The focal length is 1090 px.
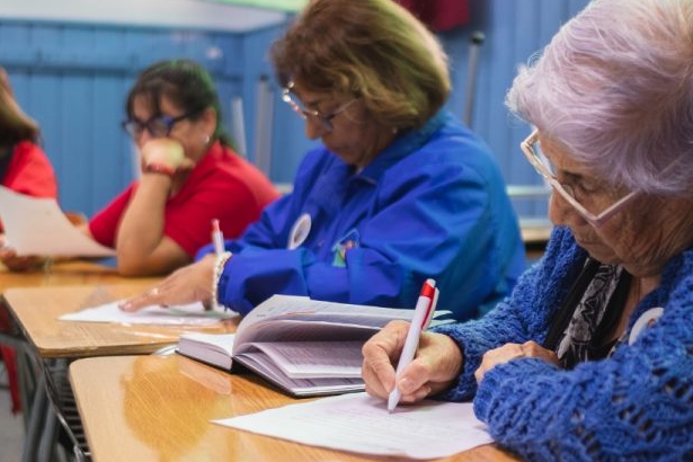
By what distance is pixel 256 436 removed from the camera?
1024mm

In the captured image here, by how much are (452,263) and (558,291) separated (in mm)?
479

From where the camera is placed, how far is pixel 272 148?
590 centimetres

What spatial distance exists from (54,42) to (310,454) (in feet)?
15.7

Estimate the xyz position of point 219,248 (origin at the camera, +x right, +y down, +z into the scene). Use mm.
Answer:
(-235, 32, 2013)

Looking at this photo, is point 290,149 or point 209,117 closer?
point 209,117

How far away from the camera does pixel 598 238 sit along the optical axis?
113 cm

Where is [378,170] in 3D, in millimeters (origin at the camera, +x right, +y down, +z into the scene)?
(58, -111, 2013)

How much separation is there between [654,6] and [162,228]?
1.82 metres

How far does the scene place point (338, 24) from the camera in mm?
2028

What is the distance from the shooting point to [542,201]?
13.3 ft

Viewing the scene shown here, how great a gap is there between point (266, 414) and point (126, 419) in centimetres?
14

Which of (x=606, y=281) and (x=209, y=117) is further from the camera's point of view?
(x=209, y=117)

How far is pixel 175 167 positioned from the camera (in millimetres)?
2664

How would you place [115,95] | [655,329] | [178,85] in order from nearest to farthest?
[655,329], [178,85], [115,95]

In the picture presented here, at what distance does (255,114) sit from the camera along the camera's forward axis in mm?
5973

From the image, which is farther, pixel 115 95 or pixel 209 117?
pixel 115 95

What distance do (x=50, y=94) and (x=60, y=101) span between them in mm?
61

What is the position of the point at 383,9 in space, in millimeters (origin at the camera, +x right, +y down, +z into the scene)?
(69, -413, 2043)

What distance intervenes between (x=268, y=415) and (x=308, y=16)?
1.14 metres

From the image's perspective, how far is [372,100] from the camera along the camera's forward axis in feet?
6.52

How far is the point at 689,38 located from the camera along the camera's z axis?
0.98 meters

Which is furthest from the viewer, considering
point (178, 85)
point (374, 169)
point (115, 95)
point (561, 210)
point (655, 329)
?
point (115, 95)
